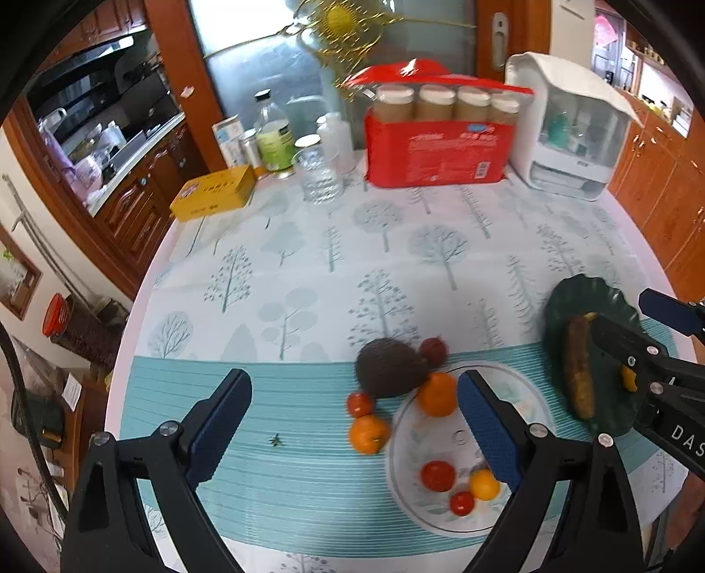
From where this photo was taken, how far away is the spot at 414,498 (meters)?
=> 0.216m
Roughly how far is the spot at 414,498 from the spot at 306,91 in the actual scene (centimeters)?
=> 73.7cm
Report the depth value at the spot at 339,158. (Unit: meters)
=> 0.476m
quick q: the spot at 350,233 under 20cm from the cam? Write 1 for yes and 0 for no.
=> 0
